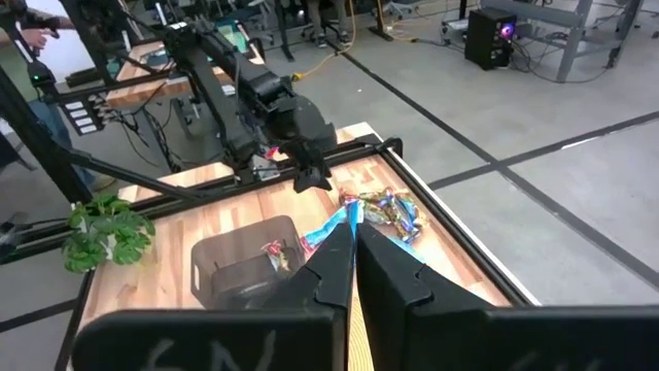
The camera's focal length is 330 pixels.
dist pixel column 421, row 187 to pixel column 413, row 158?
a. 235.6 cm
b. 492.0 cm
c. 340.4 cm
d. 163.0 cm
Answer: d
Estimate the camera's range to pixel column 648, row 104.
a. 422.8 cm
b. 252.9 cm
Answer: b
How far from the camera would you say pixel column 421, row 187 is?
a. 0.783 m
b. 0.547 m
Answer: a
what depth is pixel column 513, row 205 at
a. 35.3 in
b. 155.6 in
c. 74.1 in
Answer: c
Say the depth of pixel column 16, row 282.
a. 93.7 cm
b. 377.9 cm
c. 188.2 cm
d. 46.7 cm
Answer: c
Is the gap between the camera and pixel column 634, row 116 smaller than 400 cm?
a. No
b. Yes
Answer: b
